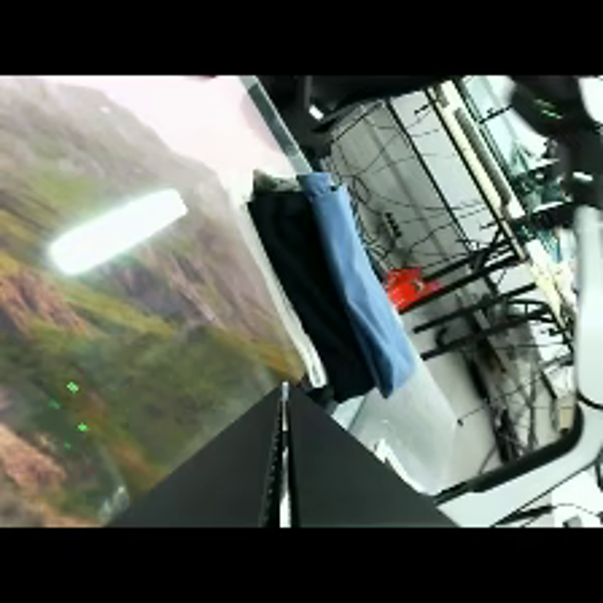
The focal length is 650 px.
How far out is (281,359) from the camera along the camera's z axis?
920 mm

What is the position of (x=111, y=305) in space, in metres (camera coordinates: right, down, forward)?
(-0.182, -0.007, 0.694)

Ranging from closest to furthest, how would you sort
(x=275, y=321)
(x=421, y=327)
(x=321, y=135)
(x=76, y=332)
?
1. (x=76, y=332)
2. (x=275, y=321)
3. (x=321, y=135)
4. (x=421, y=327)

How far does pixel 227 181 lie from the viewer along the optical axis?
0.995 meters

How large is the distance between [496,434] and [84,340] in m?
3.746

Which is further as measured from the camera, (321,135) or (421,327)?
(421,327)

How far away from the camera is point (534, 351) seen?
4.638m

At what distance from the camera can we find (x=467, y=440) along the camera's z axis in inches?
140.66

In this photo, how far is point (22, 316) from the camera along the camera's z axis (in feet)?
1.956

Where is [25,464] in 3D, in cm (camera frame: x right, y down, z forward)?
(-21.2, 12.7, 53.7)

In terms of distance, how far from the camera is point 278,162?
116.6cm

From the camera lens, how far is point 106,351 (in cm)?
66.1

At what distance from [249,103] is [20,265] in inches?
26.40

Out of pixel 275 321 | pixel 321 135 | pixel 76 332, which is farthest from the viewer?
pixel 321 135

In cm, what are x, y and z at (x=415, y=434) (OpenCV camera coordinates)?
(24.1, 22.0, 115.9)

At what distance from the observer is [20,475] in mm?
530

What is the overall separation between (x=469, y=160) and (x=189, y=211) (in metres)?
1.884

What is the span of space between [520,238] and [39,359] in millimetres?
2309

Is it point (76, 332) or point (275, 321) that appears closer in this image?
point (76, 332)

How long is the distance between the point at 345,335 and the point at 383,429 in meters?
0.204

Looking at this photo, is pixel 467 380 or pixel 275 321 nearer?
pixel 275 321

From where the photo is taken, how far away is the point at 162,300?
765 millimetres

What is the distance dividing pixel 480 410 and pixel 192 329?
3.481 meters
